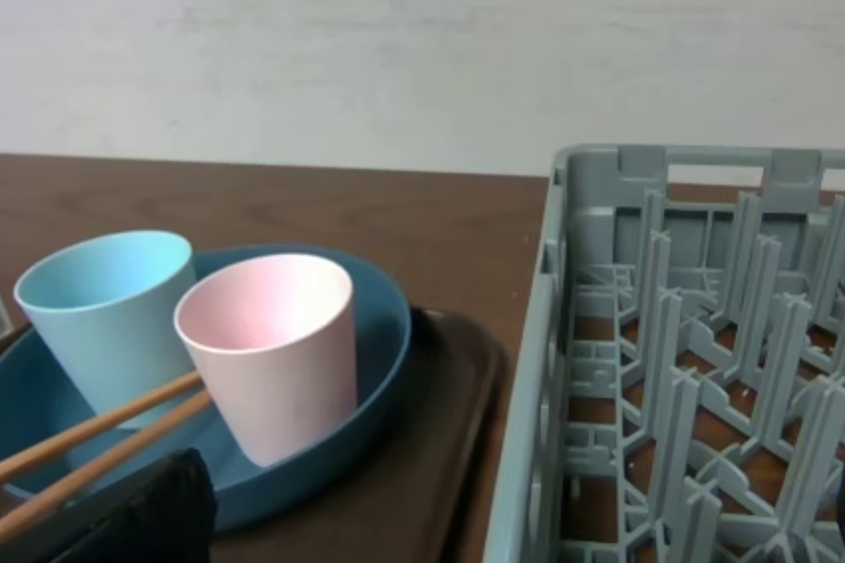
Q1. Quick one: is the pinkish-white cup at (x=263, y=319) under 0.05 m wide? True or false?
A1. false

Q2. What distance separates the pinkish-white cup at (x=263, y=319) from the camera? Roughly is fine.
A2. 0.31 m

